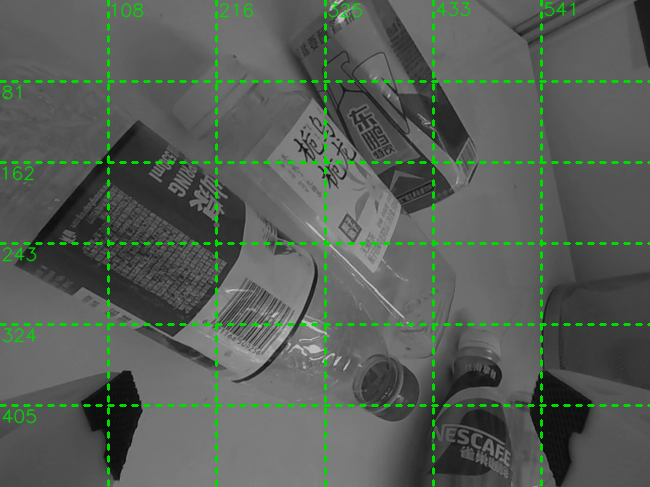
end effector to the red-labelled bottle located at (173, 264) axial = 1.9 in.
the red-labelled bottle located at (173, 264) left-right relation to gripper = Left.
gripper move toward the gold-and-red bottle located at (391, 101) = 1.4 in right, 1.8 in up, 7.2 in forward.
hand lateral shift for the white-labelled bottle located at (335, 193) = 0.1 in right.
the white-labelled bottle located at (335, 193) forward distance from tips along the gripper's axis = 4.7 in.
